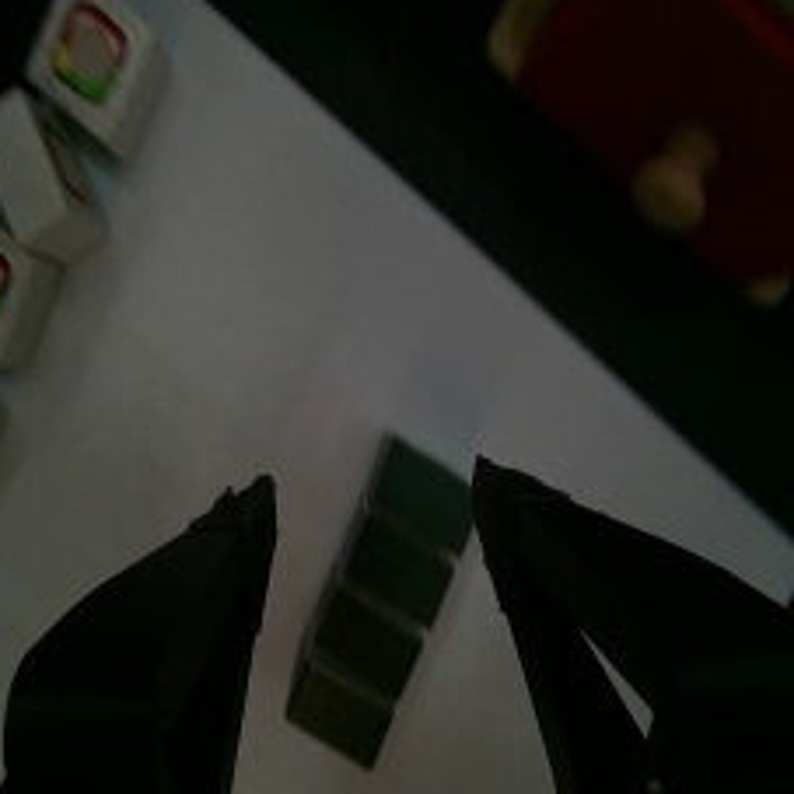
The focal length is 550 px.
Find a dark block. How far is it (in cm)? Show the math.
Pixel: (355, 722)
Edges: (295, 684), (381, 738)
Span in the image = sqrt((381 - 295)^2 + (738 - 684)^2) = 102 px
True span: about 3.7 cm
Distance from the camera = focal length * true span / span in the image = 550 * 3.7 / 102 = 20.0 cm
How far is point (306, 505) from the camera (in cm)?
24.8
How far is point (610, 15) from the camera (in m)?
0.168
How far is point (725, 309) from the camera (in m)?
0.243
